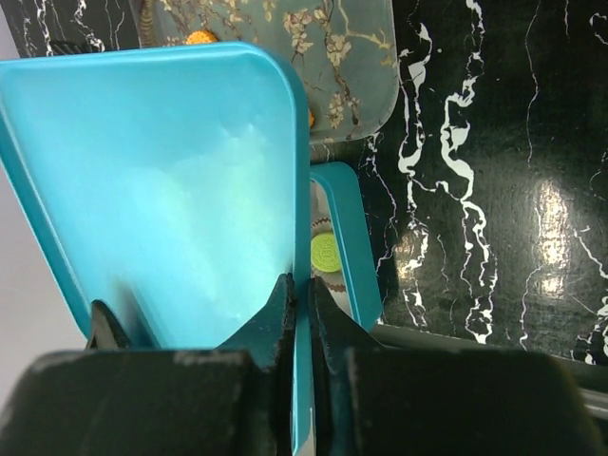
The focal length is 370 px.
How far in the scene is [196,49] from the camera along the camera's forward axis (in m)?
0.13

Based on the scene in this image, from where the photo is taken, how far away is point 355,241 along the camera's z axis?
0.36m

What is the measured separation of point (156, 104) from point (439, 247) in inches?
10.99

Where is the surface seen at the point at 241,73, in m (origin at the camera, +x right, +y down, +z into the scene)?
(-0.023, -0.055, 0.129)

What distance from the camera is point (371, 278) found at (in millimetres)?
387

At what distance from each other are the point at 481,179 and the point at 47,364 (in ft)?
1.07

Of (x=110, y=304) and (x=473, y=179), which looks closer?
(x=110, y=304)

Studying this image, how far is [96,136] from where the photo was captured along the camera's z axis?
0.576 feet

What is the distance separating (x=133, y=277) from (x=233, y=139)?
0.371 feet

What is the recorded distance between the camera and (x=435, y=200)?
335 millimetres

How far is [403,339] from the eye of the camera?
408mm

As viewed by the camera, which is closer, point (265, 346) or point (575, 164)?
point (265, 346)

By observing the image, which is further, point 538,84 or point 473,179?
point 473,179

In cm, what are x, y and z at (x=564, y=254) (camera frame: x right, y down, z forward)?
(20.5, 1.8, 29.4)

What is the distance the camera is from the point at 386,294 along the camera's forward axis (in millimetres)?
400

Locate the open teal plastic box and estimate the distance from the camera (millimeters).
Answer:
(356, 242), 361 millimeters

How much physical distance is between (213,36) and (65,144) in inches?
10.15

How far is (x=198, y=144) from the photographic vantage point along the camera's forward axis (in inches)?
5.91
